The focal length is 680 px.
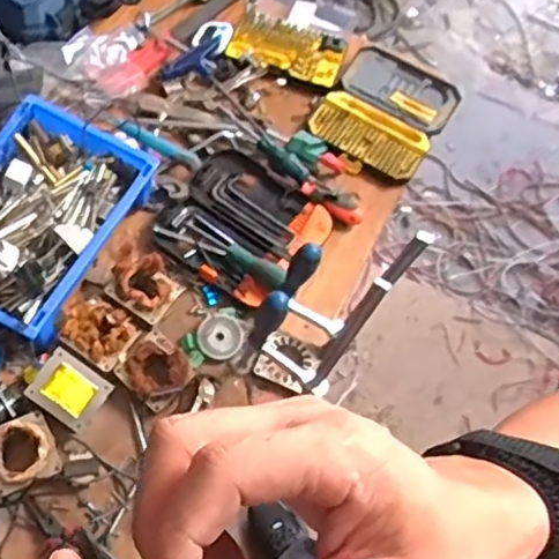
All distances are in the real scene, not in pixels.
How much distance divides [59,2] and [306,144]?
0.462m

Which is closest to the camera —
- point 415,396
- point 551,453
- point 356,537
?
point 356,537

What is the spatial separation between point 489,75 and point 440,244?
0.862 metres

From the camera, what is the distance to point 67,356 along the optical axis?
81.1 centimetres

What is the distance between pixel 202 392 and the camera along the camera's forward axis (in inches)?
34.54

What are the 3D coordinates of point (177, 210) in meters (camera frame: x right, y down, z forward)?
(-0.156, -0.101, 0.999)

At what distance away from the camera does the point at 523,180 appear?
2.303m

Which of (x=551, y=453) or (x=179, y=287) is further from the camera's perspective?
(x=179, y=287)

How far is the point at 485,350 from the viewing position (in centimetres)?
187.7

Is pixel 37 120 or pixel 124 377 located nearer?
pixel 124 377

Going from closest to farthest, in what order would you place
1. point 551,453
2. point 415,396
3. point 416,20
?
point 551,453 < point 415,396 < point 416,20

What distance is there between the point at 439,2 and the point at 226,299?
84.77 inches

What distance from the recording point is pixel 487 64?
2653mm

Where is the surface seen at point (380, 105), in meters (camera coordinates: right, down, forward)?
(0.159, -0.287, 1.183)

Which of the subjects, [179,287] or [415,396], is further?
[415,396]

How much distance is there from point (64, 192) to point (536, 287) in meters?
1.554

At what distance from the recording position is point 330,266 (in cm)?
107.8

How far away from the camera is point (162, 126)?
108.1 cm

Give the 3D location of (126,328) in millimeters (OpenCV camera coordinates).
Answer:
(-202, 65, 863)

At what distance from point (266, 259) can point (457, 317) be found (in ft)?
3.532

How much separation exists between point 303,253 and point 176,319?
0.717 ft

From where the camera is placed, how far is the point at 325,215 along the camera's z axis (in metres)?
1.038

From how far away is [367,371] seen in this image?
176.0cm
